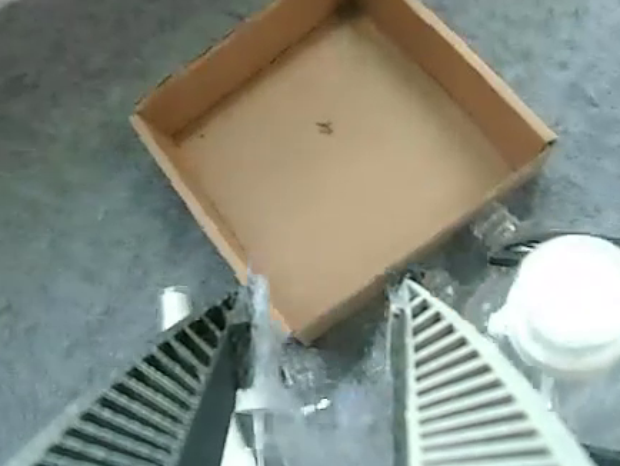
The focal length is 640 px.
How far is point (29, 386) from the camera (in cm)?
35.5
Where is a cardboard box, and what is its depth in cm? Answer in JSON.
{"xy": [342, 133], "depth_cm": 35.9}
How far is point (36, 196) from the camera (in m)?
0.392
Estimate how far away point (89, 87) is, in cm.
40.9
